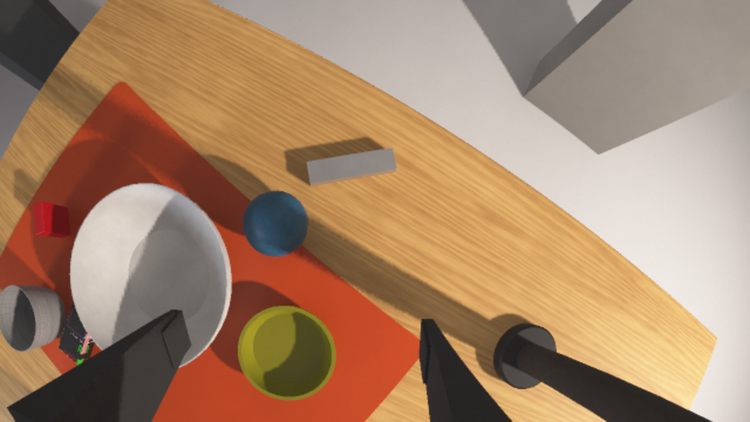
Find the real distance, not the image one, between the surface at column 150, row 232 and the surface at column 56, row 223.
approximately 5.9 in

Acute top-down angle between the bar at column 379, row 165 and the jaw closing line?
approximately 11 deg

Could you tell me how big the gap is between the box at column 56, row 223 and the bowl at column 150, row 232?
approximately 2.9 in

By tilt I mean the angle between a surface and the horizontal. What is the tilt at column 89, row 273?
approximately 67 deg

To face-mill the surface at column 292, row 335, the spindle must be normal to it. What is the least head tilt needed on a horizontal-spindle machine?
approximately 90 deg

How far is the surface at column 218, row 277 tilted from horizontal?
approximately 42 deg

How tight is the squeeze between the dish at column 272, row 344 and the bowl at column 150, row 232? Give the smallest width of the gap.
approximately 1.1 in

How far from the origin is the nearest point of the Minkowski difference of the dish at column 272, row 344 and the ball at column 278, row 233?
approximately 2.2 in

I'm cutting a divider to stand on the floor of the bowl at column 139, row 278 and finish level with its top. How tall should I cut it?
approximately 2.9 in

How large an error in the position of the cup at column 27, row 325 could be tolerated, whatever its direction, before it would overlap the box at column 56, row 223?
approximately 2.9 in

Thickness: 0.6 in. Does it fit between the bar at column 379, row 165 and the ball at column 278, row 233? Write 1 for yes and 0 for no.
1

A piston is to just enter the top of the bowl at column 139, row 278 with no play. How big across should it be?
approximately 8.1 in

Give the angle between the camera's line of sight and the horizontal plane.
approximately 80 deg

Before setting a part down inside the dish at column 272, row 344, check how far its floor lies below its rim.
approximately 1.1 in

